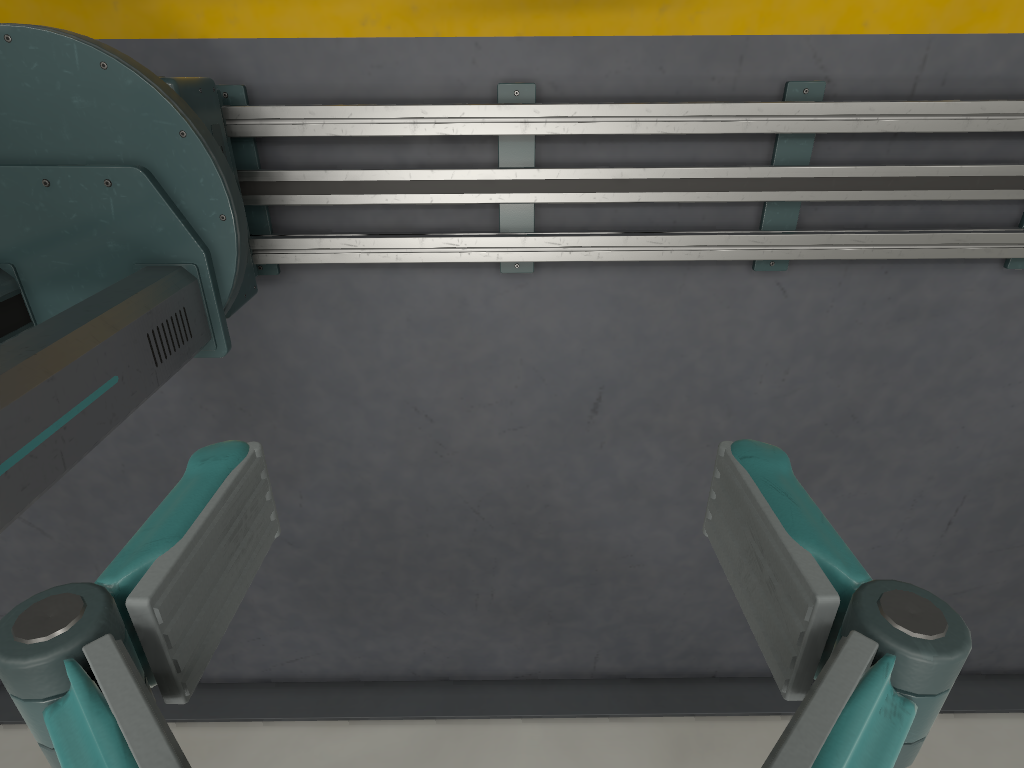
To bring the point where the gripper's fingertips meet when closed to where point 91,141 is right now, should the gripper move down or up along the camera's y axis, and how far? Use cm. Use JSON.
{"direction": "up", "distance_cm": 32.1}

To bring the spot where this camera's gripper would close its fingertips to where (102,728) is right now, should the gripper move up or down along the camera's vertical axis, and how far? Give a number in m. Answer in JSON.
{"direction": "down", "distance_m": 0.019}

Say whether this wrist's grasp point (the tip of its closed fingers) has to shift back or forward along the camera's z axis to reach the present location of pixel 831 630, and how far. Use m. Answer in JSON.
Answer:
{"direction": "back", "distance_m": 0.036}

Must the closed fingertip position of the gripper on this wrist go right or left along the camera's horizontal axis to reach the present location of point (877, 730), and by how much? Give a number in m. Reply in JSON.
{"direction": "right", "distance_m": 0.052}

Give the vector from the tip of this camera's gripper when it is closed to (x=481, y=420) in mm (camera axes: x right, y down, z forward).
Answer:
(-57, 51, 1078)

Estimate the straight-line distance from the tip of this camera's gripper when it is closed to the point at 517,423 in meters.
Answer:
1.084

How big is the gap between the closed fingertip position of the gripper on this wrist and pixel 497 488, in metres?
1.173

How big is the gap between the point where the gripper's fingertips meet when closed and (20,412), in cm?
56.0

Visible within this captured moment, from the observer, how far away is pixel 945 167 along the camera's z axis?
3.190 feet

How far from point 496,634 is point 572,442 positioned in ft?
1.916

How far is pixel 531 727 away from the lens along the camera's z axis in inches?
57.83

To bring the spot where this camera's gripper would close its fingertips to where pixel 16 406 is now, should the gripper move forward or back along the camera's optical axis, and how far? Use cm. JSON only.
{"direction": "forward", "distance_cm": 37.4}

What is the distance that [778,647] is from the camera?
101mm

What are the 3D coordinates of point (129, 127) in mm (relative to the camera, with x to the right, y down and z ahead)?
(-467, -313, 739)

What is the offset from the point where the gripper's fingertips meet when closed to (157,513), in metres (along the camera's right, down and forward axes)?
(-0.058, 0.001, -0.027)

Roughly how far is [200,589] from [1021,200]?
1.343 meters

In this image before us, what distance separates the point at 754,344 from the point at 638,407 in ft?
0.809

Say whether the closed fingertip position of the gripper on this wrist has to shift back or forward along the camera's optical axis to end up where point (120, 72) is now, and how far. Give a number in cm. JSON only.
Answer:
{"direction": "forward", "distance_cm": 57.7}

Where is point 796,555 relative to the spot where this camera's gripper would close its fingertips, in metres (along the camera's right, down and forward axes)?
(0.051, 0.005, -0.036)

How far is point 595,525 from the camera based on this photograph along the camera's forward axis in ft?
4.393
